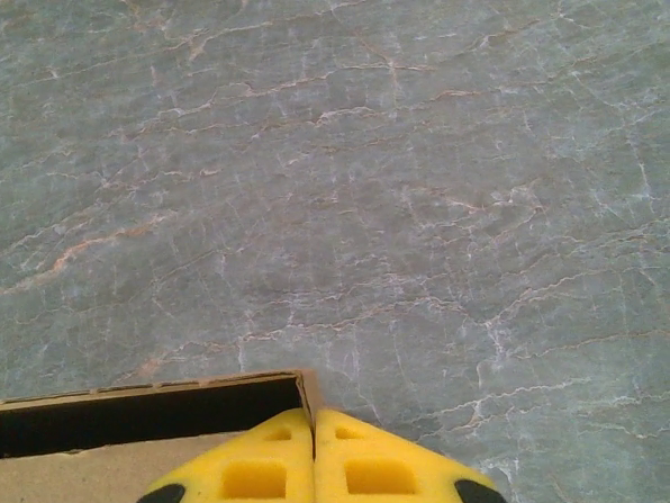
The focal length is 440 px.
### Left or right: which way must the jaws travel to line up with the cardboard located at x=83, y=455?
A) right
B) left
B

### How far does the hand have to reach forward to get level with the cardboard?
14 millimeters

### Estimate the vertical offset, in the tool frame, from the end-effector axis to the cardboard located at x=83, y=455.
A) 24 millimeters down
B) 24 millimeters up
A

